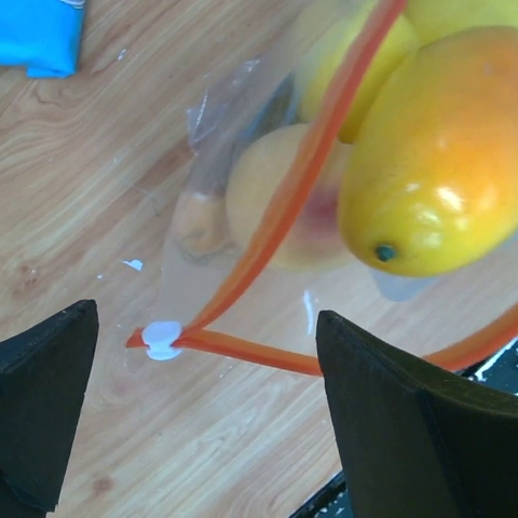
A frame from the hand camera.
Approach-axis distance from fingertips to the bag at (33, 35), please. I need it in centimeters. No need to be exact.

22 centimeters

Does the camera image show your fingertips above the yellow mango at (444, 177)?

No

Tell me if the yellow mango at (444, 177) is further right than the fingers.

Yes

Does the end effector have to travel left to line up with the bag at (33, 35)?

Yes

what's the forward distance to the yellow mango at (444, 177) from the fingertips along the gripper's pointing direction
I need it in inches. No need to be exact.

1 inch

